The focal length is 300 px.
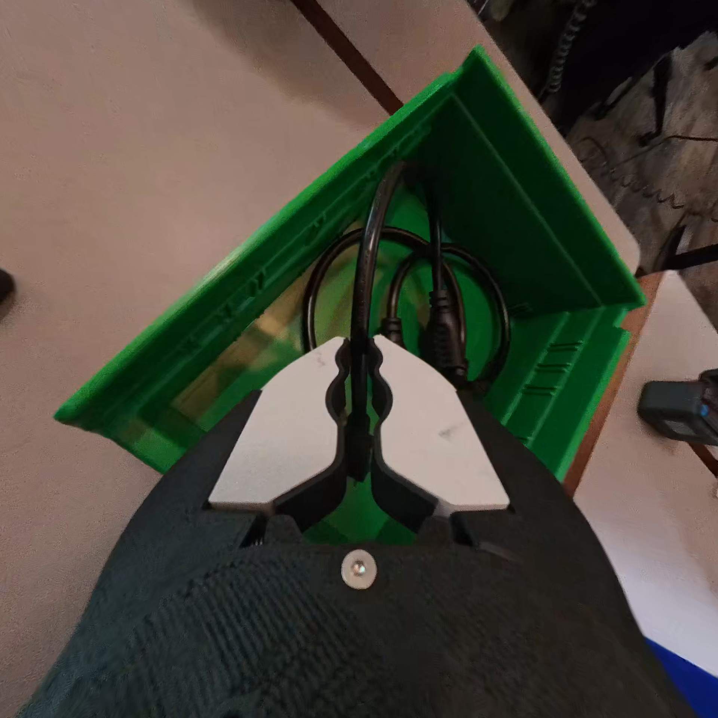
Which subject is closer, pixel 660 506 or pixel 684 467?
pixel 660 506

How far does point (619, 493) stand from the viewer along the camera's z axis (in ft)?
1.131

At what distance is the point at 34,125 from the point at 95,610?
10.56 inches

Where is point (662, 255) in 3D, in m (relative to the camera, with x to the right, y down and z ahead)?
(1.745, -0.593, 1.735)

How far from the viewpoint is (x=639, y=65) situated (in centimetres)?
118.0

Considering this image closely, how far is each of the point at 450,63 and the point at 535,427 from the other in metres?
0.360

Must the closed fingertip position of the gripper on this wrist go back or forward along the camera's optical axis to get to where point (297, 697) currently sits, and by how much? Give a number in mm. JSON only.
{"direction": "back", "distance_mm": 107}

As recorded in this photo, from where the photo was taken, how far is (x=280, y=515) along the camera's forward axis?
61 millimetres

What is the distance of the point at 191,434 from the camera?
17.8cm

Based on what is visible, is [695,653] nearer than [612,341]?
No

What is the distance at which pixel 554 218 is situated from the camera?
0.223m

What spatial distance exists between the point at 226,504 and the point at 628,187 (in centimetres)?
237.5

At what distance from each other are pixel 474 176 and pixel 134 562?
28.4cm

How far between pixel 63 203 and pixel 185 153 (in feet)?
0.264

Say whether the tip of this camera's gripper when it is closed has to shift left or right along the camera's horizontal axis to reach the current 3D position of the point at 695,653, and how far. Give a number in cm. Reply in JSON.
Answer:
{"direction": "right", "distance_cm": 43.2}

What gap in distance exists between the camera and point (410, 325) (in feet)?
0.879

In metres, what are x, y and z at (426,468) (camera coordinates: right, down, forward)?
(0.016, 0.026, 0.071)

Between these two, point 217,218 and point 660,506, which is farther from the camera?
point 660,506

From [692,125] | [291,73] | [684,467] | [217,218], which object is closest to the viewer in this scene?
[217,218]

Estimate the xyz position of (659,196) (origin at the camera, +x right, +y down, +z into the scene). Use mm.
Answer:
(1747, -942, 1751)

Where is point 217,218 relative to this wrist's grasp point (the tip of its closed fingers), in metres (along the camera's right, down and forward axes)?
(-0.102, -0.092, 0.071)

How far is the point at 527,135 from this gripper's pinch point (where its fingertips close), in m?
0.184

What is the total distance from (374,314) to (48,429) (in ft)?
0.732

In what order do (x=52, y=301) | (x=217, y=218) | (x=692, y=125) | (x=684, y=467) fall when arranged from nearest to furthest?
(x=52, y=301), (x=217, y=218), (x=684, y=467), (x=692, y=125)

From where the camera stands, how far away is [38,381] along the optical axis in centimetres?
17.4

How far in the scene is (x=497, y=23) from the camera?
1.316 metres

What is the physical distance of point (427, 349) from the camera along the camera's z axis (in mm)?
262
